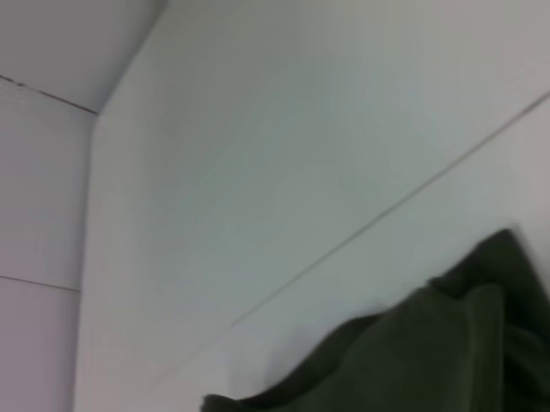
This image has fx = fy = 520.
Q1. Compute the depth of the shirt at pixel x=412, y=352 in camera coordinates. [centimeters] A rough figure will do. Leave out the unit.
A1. 29

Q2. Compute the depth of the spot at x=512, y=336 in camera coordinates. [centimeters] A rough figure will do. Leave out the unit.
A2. 25

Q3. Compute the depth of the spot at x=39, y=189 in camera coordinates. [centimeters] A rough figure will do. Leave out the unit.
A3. 89

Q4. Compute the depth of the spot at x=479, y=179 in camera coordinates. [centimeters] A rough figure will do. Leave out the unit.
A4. 29

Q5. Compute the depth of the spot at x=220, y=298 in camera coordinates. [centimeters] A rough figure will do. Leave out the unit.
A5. 49

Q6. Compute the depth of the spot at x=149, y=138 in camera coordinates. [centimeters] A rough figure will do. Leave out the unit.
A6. 76

